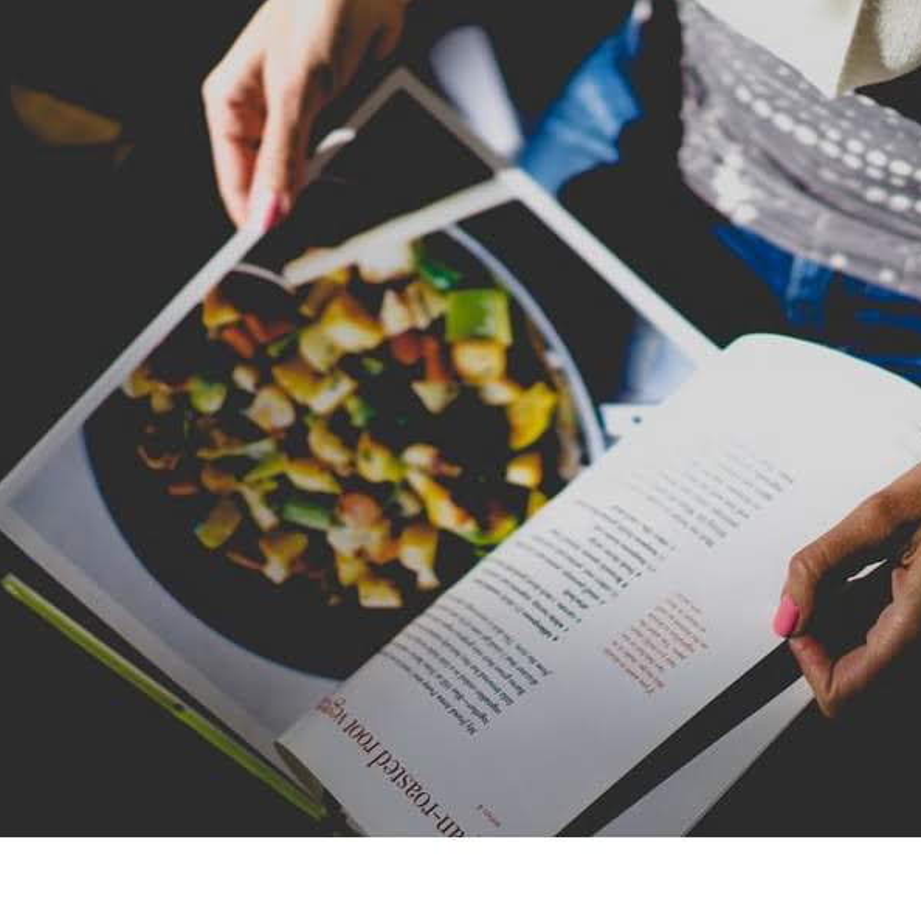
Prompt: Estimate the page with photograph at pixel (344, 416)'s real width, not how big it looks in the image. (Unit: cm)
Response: ~19.0 centimeters

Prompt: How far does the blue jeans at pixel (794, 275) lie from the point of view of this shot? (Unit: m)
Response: ~0.841 meters

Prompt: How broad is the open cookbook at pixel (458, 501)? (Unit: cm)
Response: ~34.7 centimeters

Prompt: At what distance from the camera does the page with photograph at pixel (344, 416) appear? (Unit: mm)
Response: ~805 millimeters

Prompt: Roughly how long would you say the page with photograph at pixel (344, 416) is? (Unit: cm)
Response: ~29.7 centimeters

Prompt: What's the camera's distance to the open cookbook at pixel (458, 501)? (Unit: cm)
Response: ~79.8 centimeters

